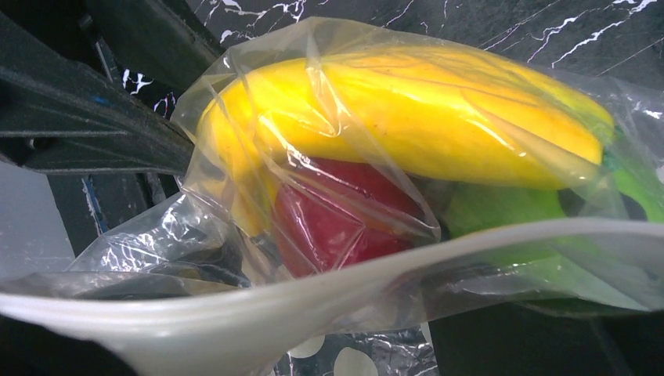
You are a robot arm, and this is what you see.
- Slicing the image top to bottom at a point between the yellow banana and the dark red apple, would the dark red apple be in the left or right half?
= left
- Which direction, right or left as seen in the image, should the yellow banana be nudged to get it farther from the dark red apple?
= right
